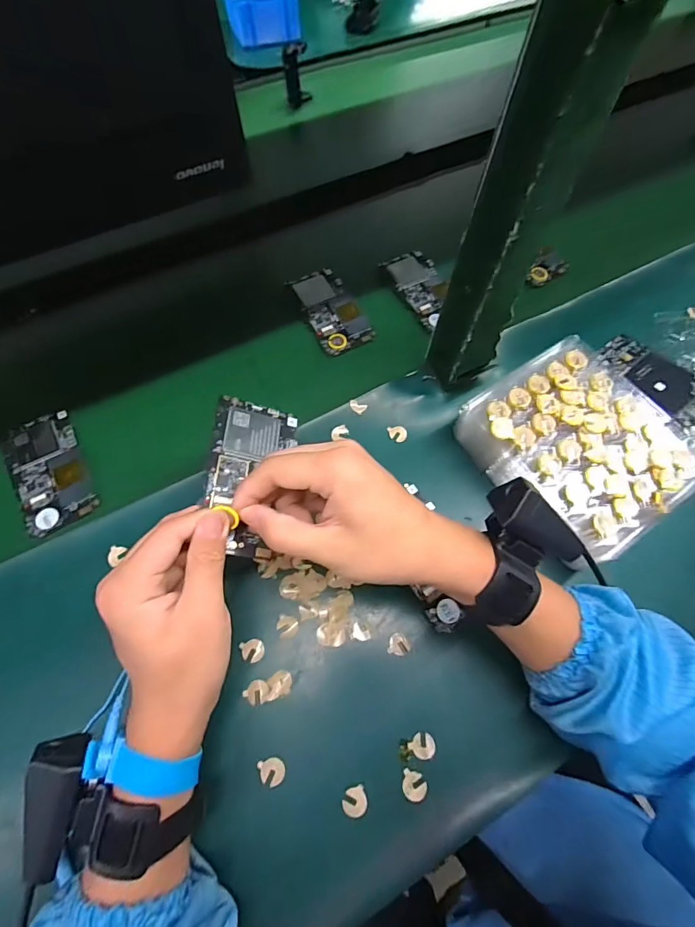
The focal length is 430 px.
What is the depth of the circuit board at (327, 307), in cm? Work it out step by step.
Endpoints: (313, 272), (351, 349)
True span ~ 10.2 cm
Span in pixels = sqrt((351 - 313)**2 + (349 - 272)**2) = 86 px
Depth = focal length * true span / span in pixels = 430 * 10.2 / 86 = 51.0 cm
